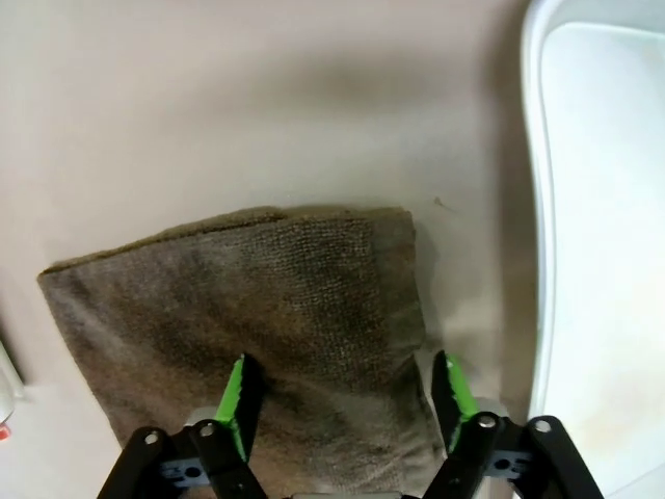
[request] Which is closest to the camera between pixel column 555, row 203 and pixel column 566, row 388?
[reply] pixel column 555, row 203
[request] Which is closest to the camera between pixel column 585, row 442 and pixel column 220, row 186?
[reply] pixel column 220, row 186
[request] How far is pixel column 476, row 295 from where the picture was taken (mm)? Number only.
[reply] 148
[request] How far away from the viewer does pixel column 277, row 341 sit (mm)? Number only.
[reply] 141
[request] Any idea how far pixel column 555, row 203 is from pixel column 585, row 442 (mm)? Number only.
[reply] 156
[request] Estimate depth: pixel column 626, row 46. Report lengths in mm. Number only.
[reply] 108
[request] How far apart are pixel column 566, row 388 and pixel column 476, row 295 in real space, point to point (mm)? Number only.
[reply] 81
